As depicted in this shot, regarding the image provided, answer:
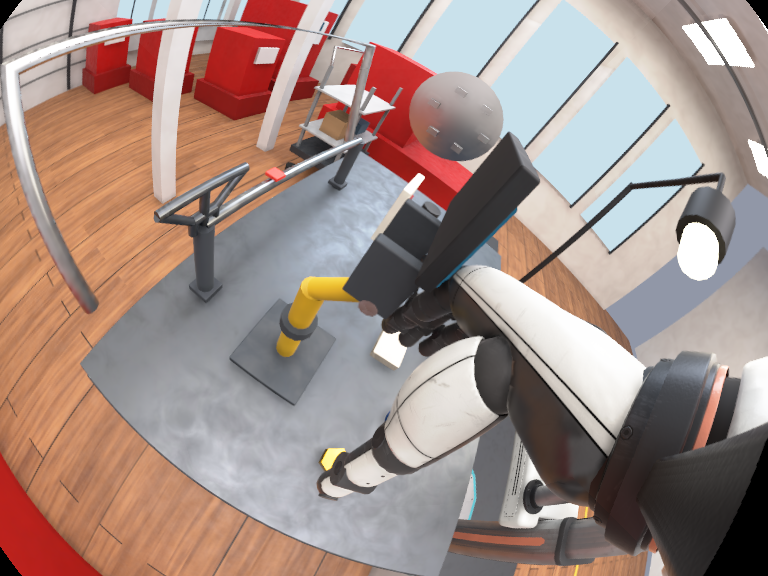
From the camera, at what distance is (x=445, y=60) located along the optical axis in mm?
3144

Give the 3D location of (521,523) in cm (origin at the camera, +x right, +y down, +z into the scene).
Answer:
(30.3, 52.0, 40.6)

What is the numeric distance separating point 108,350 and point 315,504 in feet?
1.460

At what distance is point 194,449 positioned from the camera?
1.032 feet

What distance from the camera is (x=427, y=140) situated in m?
1.954

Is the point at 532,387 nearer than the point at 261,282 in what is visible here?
Yes

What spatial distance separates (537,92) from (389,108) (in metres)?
2.814

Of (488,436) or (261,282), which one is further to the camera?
(488,436)

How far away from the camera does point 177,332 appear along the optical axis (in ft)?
1.314

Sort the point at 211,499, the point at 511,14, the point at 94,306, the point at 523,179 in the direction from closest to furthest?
the point at 523,179, the point at 94,306, the point at 211,499, the point at 511,14

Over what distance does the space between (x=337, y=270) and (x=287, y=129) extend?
2680 mm

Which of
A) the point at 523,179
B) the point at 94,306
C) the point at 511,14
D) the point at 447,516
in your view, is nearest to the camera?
the point at 523,179

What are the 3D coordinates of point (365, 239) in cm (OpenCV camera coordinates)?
(-5.2, -13.7, 77.9)

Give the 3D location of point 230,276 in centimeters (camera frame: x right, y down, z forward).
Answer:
(-31.7, -2.4, 51.6)

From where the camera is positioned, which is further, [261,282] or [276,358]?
[261,282]

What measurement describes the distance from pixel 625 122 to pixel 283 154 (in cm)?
478.1

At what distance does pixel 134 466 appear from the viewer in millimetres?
653

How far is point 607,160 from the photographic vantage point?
3070 millimetres

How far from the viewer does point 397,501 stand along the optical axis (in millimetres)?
416

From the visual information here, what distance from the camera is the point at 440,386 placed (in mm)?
100

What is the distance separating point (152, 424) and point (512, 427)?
6.950ft

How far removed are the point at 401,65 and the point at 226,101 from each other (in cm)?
180.4

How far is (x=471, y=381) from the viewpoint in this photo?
0.094 meters
